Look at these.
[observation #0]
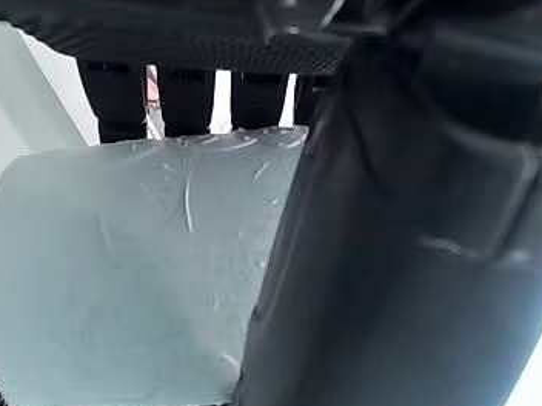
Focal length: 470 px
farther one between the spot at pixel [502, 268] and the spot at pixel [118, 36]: the spot at pixel [118, 36]
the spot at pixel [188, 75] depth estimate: 120 mm
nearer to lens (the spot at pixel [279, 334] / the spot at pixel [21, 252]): the spot at pixel [279, 334]
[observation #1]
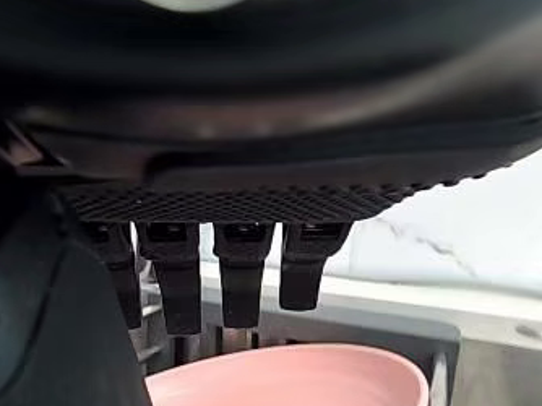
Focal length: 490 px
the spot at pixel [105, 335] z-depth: 64 mm
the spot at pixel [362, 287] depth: 407 mm
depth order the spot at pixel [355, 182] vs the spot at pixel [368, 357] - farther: the spot at pixel [368, 357]
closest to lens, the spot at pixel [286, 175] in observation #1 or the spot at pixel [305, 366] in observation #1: the spot at pixel [286, 175] in observation #1
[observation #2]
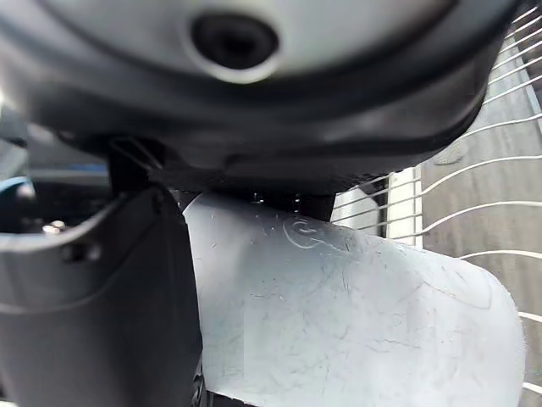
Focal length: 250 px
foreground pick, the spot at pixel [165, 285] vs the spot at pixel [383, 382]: the spot at pixel [165, 285]
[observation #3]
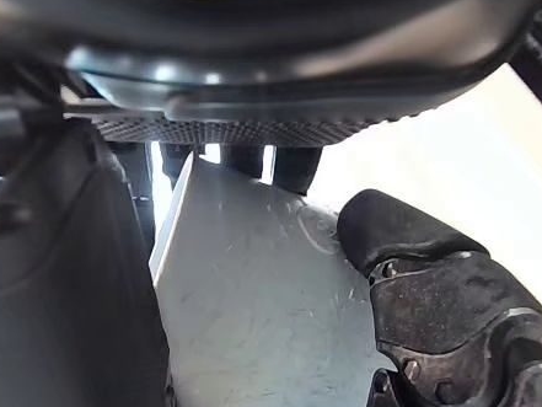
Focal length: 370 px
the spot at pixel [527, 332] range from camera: 83 mm
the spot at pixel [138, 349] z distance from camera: 67 mm
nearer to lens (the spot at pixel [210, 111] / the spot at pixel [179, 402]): the spot at pixel [210, 111]
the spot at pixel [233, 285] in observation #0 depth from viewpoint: 97 mm
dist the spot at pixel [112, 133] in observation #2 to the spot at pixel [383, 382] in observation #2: 103 mm
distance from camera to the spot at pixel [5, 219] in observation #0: 100 mm
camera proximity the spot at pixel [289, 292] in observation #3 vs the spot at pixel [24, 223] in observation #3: the spot at pixel [24, 223] in observation #3
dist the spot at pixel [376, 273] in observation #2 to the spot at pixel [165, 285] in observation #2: 73 mm
